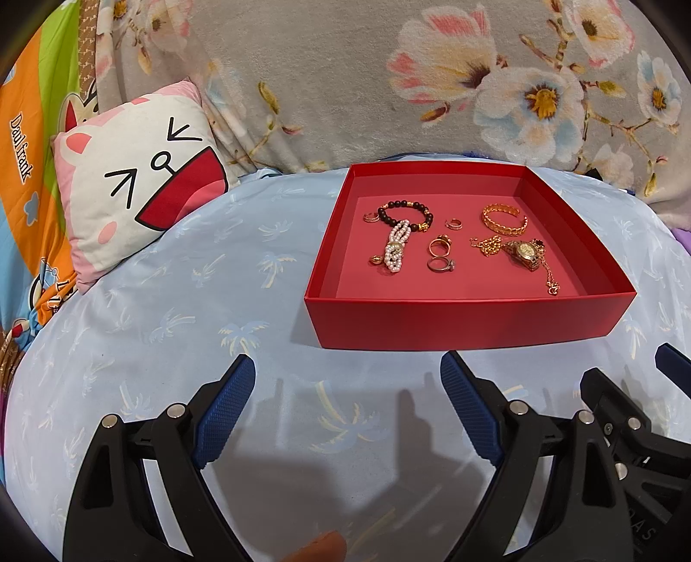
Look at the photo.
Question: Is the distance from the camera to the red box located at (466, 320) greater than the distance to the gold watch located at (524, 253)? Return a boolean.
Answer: False

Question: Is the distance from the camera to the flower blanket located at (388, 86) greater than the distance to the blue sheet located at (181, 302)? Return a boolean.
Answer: True

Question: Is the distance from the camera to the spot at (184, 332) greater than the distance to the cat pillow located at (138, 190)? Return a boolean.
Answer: False

